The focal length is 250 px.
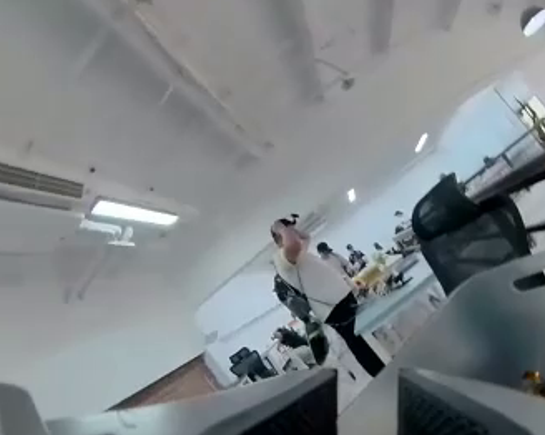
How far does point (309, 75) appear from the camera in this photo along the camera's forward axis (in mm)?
3382

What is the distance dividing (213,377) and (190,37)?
4.53 meters

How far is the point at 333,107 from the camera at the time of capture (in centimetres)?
396.1

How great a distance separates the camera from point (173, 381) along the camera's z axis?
326.0cm

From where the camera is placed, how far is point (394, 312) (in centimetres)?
134.5

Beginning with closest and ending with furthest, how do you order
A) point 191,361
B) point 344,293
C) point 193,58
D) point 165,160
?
point 344,293 < point 193,58 < point 165,160 < point 191,361

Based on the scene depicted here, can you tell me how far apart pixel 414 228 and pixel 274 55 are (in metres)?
2.89

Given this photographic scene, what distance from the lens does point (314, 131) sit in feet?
13.22

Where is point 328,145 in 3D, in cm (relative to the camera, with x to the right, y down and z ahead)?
(84.3, -117.6, 394.8)

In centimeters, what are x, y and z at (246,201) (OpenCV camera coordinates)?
(-42.1, -25.7, 428.6)

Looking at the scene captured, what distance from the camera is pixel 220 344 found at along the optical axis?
14.405 ft

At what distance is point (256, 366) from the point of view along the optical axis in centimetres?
368.6

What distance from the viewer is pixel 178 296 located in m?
4.55

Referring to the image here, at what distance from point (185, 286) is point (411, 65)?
5502 millimetres

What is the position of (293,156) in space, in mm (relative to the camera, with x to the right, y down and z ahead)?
(308, -983, 4109)

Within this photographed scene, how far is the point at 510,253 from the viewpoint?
49.6 centimetres

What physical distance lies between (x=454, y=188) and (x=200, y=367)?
4.43m

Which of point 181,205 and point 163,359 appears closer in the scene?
point 163,359

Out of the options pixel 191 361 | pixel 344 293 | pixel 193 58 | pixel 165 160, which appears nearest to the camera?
pixel 344 293

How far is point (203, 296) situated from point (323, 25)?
4.46 meters

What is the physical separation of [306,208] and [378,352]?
2821 millimetres

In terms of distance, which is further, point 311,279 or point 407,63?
point 407,63

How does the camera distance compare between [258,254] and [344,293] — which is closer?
[344,293]
